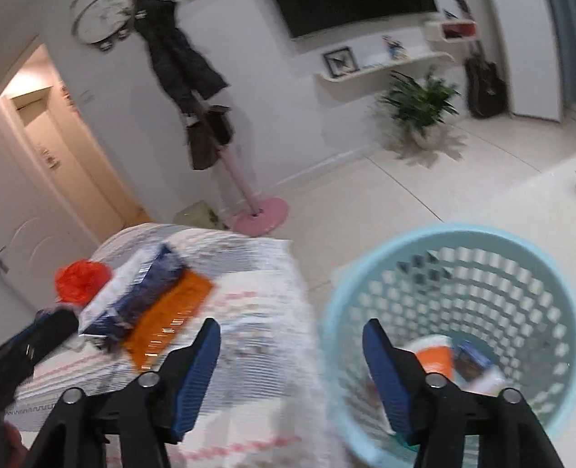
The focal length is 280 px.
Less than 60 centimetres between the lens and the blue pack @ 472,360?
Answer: yes
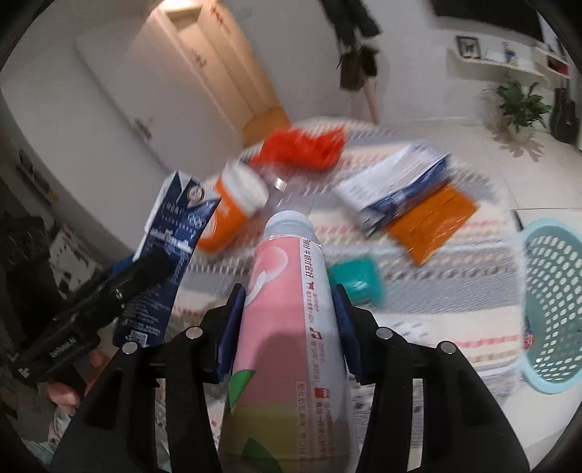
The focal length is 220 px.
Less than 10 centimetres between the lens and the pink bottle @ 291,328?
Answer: yes
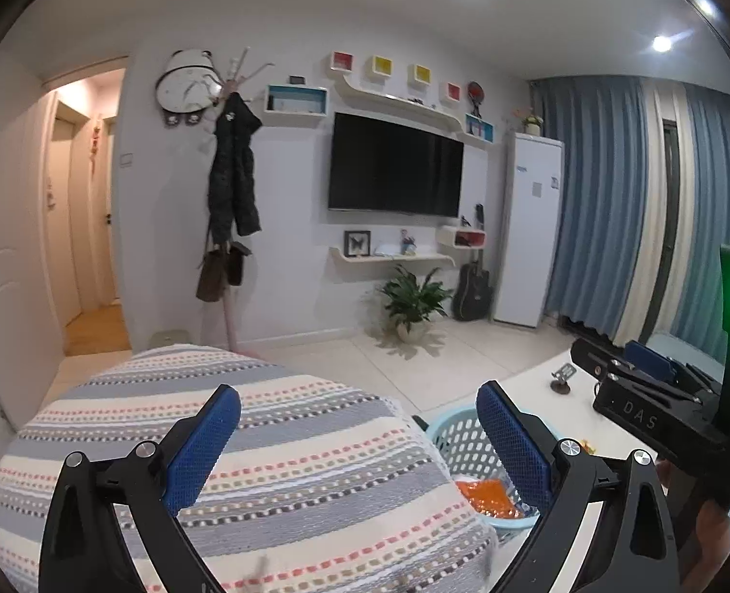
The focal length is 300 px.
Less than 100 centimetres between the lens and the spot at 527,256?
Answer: no
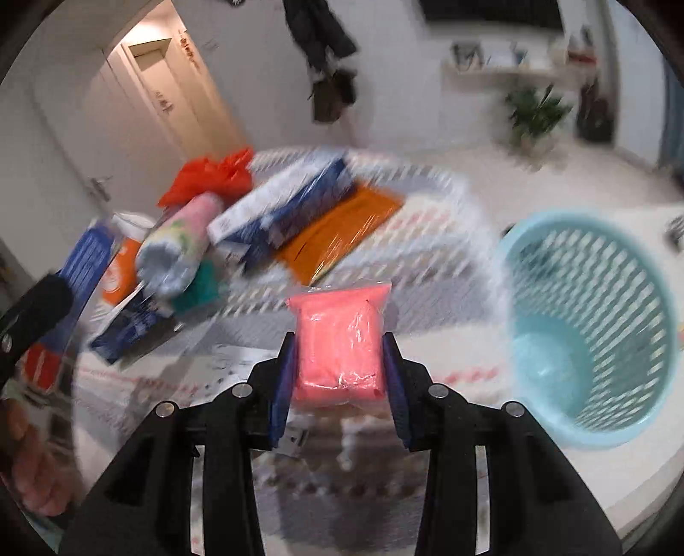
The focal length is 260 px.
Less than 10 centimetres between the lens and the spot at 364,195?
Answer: no
